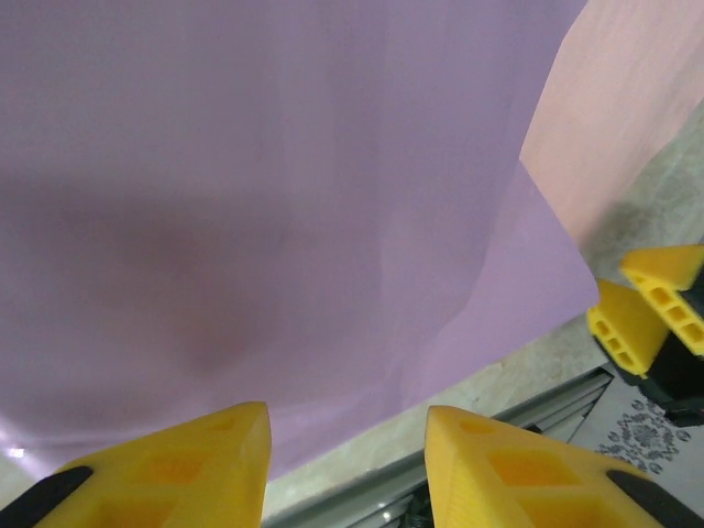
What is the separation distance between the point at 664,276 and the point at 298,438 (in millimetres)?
210

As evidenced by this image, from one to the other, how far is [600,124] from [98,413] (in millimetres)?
243

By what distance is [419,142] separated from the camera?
5.65 inches

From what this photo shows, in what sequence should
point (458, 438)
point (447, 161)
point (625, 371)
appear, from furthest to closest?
point (625, 371), point (447, 161), point (458, 438)

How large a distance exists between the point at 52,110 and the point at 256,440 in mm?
74

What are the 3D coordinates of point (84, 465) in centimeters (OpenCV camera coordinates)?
(-4.0, 3.0, 6.5)

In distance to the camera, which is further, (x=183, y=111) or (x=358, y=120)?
(x=358, y=120)

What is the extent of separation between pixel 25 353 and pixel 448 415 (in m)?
0.10

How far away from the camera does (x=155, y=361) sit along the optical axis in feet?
0.41

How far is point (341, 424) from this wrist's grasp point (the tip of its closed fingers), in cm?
11.0

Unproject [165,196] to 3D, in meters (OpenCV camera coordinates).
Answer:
(-0.043, -0.017, 0.103)

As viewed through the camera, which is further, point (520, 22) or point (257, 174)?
point (520, 22)

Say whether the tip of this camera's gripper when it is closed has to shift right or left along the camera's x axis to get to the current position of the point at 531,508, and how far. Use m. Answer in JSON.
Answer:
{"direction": "right", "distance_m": 0.025}

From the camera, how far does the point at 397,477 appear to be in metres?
0.29

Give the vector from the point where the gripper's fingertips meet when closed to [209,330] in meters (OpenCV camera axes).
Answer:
(-0.042, -0.015, 0.036)

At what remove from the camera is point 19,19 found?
7.3 cm

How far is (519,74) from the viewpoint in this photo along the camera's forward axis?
15.6cm

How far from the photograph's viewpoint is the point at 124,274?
4.21 inches

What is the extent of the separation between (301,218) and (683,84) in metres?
0.26

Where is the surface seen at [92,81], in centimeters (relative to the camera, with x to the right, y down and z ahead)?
(-4.9, -3.6, 8.3)

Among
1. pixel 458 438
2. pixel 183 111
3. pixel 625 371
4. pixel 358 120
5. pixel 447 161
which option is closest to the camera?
pixel 458 438

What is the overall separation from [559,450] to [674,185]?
354mm

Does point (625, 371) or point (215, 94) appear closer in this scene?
point (215, 94)

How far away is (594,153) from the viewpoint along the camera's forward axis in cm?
22.5

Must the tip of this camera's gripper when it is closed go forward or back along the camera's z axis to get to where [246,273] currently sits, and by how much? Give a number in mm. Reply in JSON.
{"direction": "forward", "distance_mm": 35}

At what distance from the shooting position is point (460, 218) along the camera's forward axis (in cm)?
17.8

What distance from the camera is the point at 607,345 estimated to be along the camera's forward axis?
0.29 metres
